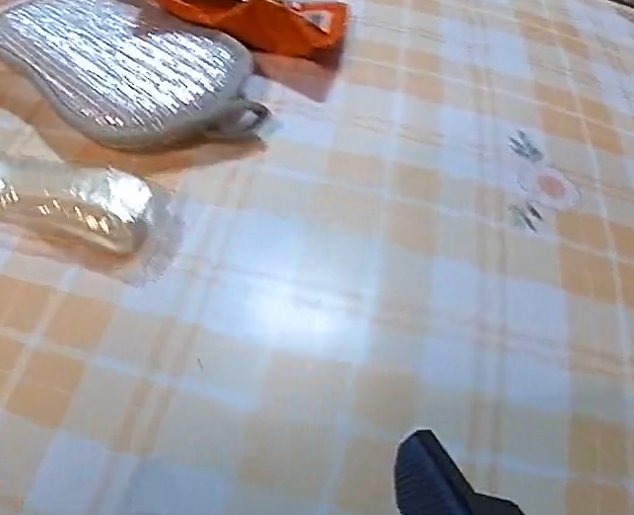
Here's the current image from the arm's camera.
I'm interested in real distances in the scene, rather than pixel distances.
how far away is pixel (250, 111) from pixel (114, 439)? The vector from pixel (114, 439) to pixel (250, 111) has a length of 148 mm.
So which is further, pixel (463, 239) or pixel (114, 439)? Comparing pixel (463, 239) with pixel (114, 439), the object at greater depth is pixel (463, 239).
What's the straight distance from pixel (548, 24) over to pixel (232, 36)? distance from pixel (548, 24) to pixel (232, 36) is roughly 233 mm
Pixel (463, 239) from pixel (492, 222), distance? The distance of pixel (463, 239) from pixel (492, 222) is about 19 mm.
